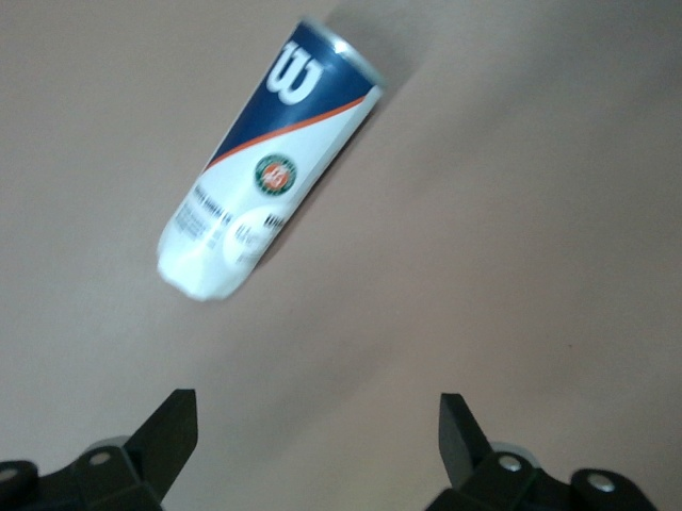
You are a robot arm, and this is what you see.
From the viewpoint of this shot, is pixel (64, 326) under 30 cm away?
No
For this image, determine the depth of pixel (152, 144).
34.5 cm
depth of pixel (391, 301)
38.3 cm
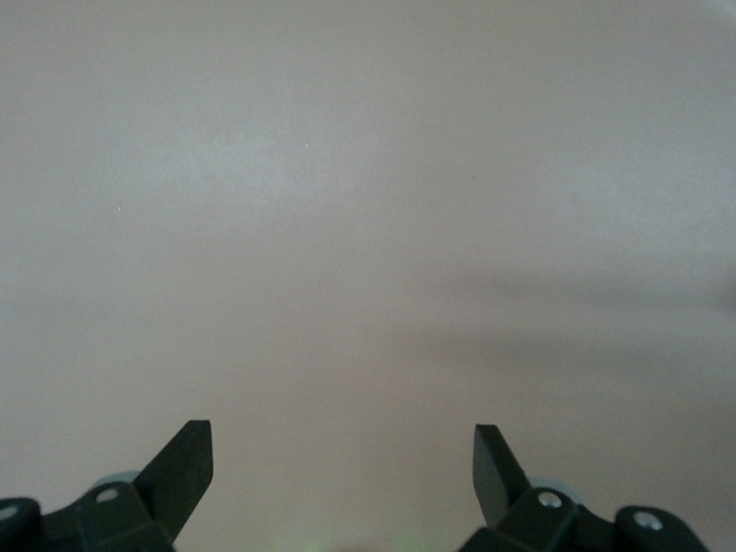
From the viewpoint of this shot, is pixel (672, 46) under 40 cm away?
No
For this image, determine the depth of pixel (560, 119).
60.3 cm
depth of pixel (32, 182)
63.9 cm
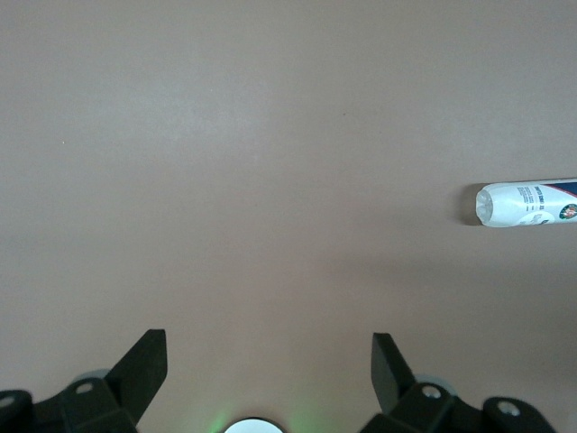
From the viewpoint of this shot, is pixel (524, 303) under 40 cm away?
No
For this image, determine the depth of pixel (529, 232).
63.6 cm
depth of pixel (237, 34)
59.0 cm
